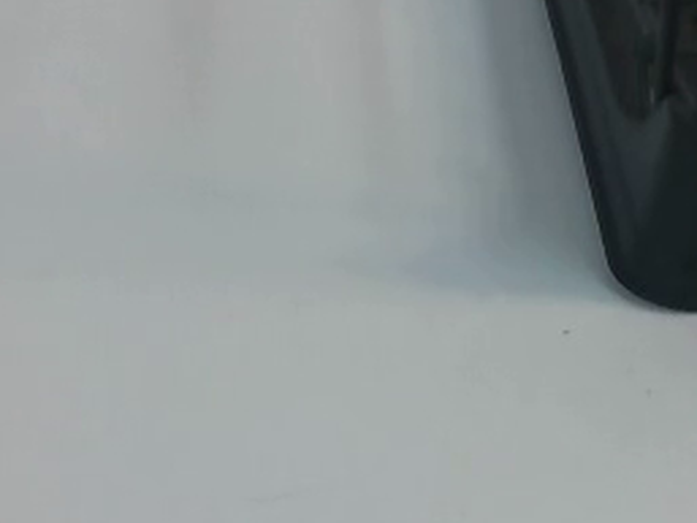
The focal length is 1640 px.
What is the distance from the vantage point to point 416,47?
0.461m

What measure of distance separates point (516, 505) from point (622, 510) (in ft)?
0.067

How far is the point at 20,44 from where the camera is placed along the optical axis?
1.518 feet

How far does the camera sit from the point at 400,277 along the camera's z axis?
38.0cm

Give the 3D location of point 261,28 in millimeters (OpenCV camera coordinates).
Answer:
(-24, -65, 469)

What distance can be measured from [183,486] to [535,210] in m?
0.121

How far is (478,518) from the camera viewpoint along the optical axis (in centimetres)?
31.9

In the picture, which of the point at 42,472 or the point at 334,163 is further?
the point at 334,163

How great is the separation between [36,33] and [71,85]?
0.094 feet

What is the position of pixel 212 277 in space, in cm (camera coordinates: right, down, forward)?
(-3.1, 0.4, 38.1)

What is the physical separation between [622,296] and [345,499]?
0.294ft

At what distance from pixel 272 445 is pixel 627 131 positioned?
11.0 cm

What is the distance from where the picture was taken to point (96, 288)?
0.378m

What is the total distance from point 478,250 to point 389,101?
0.068 meters

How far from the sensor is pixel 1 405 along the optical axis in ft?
1.142

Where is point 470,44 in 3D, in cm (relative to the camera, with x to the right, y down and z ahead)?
(3.3, -5.9, 46.3)

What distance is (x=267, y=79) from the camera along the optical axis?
44.8 cm

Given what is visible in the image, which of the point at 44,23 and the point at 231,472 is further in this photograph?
the point at 44,23

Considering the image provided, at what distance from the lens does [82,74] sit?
450 mm

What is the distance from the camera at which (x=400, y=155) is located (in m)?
0.419
